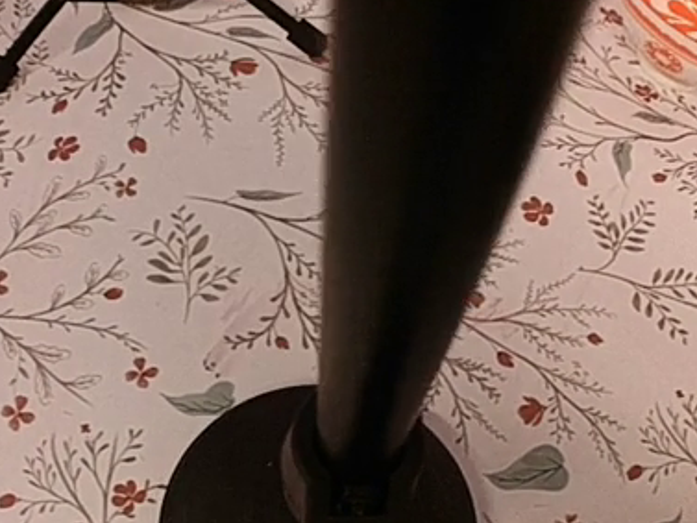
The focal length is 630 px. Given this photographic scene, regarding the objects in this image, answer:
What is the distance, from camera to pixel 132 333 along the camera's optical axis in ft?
0.808

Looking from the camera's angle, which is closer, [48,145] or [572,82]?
[48,145]

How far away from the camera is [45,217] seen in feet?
0.888

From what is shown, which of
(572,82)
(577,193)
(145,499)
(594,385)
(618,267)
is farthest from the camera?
(572,82)

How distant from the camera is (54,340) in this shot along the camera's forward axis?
241 millimetres

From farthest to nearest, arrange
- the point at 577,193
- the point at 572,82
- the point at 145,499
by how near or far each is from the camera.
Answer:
the point at 572,82 → the point at 577,193 → the point at 145,499

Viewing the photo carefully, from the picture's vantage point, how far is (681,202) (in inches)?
12.06

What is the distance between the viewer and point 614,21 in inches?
15.13

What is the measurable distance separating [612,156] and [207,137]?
213 millimetres

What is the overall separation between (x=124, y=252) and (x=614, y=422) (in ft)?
0.730

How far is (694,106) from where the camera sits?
349mm

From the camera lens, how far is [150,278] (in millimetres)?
259

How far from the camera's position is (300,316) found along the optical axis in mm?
256

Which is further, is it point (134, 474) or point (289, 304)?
point (289, 304)

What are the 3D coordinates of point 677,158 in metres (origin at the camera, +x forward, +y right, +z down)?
(0.323, 0.188, -0.059)

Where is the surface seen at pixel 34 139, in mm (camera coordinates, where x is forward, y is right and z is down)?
(293, -162, -63)

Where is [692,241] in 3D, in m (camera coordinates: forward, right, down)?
(0.294, 0.178, -0.011)

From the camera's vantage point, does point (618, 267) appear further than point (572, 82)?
No

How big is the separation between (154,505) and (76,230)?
12.9cm

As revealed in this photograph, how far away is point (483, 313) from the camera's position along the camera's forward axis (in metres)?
0.264

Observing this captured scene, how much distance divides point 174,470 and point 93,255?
0.106 meters

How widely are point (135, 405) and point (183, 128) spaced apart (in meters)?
0.142
